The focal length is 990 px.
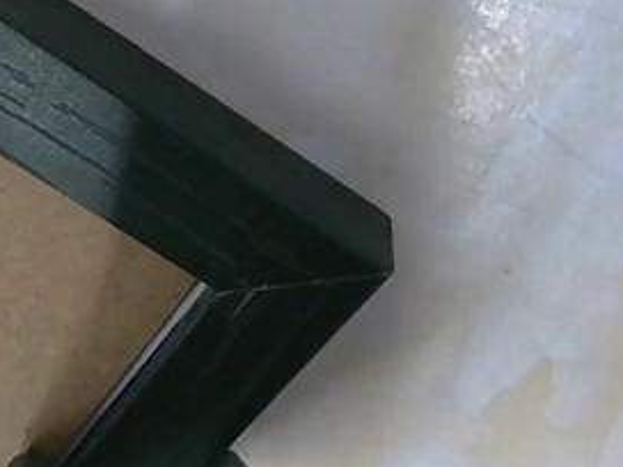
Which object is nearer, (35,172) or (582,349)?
(35,172)

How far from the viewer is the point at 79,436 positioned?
0.468ft

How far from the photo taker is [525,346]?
0.455 ft

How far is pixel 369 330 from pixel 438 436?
0.021 m

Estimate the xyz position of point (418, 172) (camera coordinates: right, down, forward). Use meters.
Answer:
(0.013, -0.007, 0.126)

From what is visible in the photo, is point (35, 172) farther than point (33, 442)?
No

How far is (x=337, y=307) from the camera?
0.416 feet

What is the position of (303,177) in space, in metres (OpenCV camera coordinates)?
(-0.001, -0.007, 0.123)

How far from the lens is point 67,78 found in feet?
0.357

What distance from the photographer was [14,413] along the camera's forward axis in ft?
0.468

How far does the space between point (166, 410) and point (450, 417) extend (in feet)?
0.134

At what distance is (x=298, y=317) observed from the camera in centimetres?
12.7

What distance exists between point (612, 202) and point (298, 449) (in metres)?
0.057

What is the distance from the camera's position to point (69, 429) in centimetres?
14.4

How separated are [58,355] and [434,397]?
0.177ft

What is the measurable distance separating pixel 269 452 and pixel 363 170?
4.9cm

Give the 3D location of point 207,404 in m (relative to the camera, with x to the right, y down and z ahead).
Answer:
(-0.015, 0.024, 0.136)

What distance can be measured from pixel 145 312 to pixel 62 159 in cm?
2.9

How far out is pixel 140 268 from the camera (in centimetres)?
13.1

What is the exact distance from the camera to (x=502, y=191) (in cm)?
12.7
